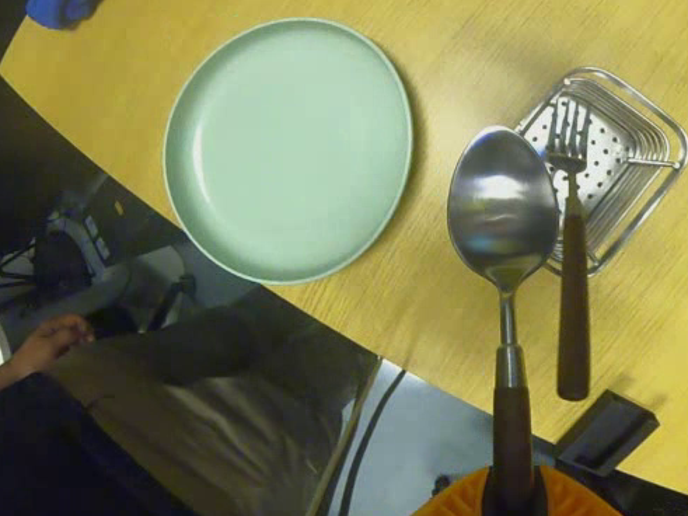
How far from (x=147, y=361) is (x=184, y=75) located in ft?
1.159

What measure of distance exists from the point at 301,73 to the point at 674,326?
352mm

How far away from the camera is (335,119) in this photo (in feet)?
1.048

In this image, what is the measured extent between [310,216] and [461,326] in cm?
14.7

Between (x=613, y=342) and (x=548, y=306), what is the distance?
6.1 centimetres

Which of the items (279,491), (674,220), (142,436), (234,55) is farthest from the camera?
(279,491)

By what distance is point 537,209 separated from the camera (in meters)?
0.146

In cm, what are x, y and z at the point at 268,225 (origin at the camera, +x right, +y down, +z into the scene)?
(-6.1, -2.9, 35.9)

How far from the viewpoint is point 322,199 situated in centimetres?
33.8

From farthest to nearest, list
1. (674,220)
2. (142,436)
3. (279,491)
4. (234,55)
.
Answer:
(279,491)
(142,436)
(234,55)
(674,220)

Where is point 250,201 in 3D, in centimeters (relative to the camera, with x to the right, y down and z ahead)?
(-7.7, -5.1, 35.9)

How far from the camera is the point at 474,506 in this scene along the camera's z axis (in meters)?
0.103

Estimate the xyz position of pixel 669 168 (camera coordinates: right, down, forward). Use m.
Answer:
(0.207, -0.074, 0.243)

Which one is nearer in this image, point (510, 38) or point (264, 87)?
point (510, 38)

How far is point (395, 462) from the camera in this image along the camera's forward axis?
1.158 meters

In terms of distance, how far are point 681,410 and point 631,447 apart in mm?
57

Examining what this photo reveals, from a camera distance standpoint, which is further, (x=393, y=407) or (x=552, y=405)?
(x=393, y=407)

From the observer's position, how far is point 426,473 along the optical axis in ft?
3.716

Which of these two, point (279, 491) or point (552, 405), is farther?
point (279, 491)

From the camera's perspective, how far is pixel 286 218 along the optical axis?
1.157 ft

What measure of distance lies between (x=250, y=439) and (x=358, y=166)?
0.334 meters

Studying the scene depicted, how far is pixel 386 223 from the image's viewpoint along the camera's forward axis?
0.985 feet

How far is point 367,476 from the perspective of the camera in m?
1.211
